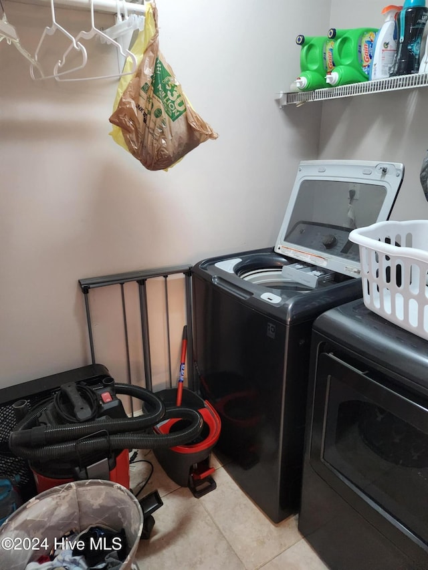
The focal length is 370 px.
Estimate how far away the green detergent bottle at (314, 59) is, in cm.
157.5
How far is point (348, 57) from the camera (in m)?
1.441
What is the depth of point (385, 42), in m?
1.347
